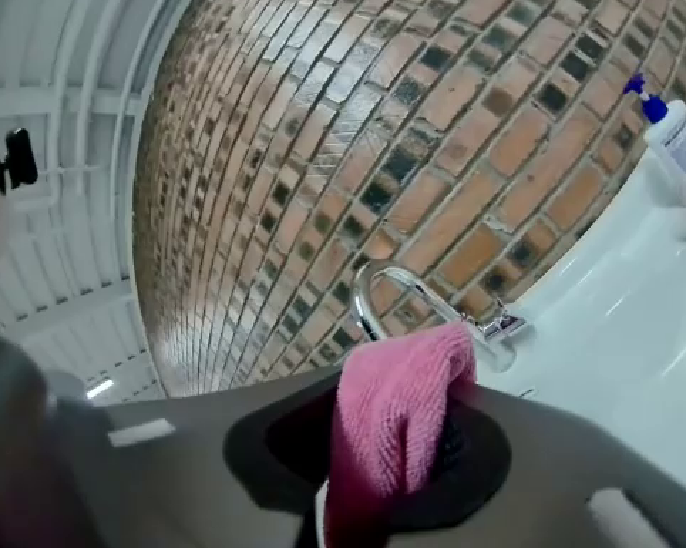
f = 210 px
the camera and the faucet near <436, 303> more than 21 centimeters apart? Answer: Yes.
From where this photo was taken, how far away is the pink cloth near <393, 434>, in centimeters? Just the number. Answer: 7.0
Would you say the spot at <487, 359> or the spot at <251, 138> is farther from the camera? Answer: spot at <251, 138>
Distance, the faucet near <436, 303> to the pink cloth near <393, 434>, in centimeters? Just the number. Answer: 24.2
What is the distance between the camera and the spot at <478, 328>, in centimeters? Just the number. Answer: 26.5
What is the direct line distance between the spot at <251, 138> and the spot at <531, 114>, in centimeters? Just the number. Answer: 56.4
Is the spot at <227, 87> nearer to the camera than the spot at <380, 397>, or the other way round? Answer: spot at <380, 397>
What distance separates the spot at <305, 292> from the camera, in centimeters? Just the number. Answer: 50.5
